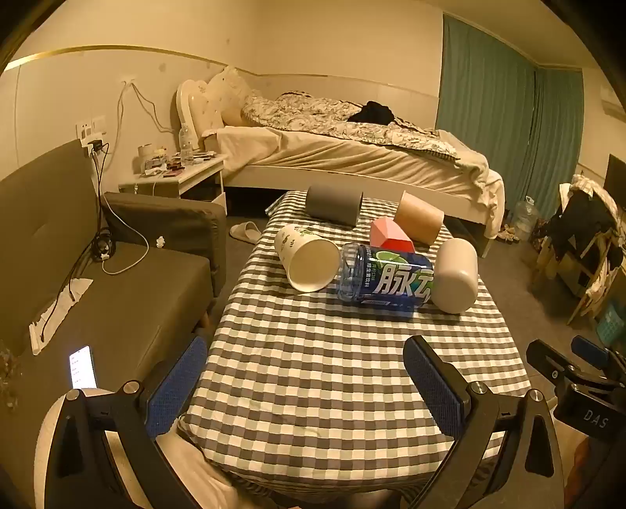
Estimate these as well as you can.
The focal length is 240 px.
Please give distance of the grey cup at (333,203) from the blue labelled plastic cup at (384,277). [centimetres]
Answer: Around 21.6cm, point to point.
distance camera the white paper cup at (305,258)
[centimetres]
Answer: Somewhere near 28.3cm.
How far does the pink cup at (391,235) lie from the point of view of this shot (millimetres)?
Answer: About 313mm.
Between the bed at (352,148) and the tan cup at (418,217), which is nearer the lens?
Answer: The tan cup is the nearer one.
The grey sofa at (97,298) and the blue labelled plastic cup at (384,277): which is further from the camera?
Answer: That's the grey sofa.
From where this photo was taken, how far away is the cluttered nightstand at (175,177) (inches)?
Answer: 32.7in from the camera.
